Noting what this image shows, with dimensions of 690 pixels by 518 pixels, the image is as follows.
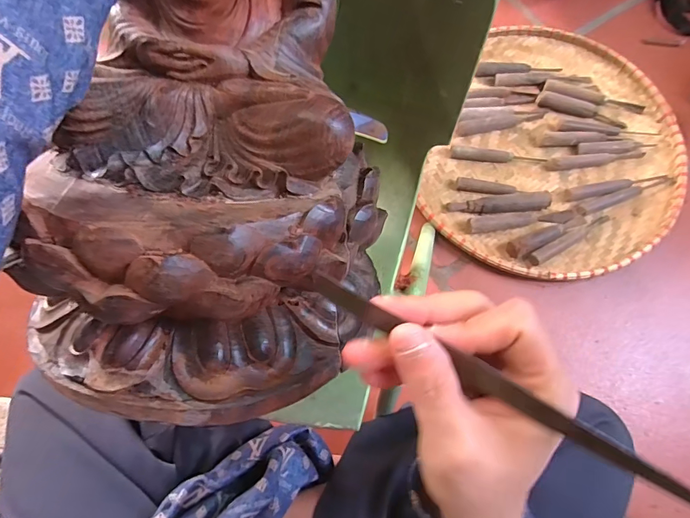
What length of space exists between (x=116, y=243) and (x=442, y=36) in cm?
24.5

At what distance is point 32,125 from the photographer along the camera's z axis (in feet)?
0.593

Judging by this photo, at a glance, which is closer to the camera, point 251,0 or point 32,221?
point 32,221

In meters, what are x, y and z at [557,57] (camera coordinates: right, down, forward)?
(0.402, -0.382, 0.784)

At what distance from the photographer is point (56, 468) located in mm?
394

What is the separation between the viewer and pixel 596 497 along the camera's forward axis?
33.6cm

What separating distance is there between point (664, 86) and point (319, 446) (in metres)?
0.865

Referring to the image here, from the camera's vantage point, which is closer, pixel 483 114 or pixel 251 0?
pixel 251 0

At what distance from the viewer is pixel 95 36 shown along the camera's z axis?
0.672ft

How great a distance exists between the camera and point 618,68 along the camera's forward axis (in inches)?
30.03

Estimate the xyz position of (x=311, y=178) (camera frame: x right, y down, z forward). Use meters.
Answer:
(-0.019, -0.046, 0.236)

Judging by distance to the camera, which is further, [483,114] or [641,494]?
[483,114]

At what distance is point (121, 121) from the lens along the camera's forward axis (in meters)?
0.232

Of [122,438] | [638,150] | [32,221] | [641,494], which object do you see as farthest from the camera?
[638,150]

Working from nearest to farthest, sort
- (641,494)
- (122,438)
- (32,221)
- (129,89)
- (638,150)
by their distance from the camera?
(32,221) → (129,89) → (122,438) → (641,494) → (638,150)

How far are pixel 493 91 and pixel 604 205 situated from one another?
279 mm

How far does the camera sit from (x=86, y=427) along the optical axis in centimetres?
40.9

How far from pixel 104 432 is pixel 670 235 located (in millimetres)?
823

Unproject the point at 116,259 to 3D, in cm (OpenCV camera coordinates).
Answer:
(-10.5, 0.0, 19.0)

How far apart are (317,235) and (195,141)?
0.306 feet

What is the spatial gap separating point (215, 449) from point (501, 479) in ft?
1.164

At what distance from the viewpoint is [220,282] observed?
0.672 ft

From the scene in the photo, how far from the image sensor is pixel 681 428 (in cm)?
58.4
